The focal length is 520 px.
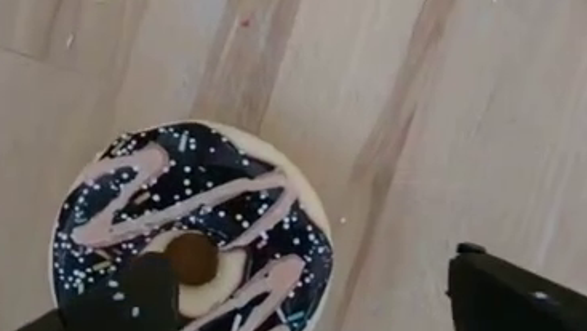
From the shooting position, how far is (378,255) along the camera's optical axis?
178 millimetres

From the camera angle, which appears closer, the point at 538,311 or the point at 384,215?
the point at 538,311

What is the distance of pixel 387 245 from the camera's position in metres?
0.178

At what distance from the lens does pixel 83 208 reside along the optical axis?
13.7 centimetres

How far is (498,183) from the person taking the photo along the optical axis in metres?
0.181

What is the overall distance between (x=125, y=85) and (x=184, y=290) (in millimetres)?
68

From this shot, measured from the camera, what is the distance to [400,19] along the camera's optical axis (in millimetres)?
173

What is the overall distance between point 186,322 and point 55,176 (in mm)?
65

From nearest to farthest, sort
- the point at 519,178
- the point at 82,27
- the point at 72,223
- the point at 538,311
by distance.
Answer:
1. the point at 538,311
2. the point at 72,223
3. the point at 82,27
4. the point at 519,178

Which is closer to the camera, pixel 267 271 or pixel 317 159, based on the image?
pixel 267 271

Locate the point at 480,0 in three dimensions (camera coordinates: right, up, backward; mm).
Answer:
(62, 54, -176)

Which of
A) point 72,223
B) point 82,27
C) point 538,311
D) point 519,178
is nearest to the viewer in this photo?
point 538,311

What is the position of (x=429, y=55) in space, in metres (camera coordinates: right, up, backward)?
(0.045, 0.036, -0.175)

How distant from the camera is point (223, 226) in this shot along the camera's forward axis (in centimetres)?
14.2

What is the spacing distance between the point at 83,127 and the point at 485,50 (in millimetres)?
134

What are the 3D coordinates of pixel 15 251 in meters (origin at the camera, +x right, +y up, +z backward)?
(-0.091, -0.028, -0.163)

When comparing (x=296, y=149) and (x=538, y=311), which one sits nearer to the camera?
(x=538, y=311)

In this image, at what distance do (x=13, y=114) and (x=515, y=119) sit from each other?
16.5 centimetres

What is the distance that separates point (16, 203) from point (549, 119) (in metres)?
0.180

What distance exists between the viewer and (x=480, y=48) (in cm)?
17.7

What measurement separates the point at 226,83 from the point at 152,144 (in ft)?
0.127

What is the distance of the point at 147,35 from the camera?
163 mm

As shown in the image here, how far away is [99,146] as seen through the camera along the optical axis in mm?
164
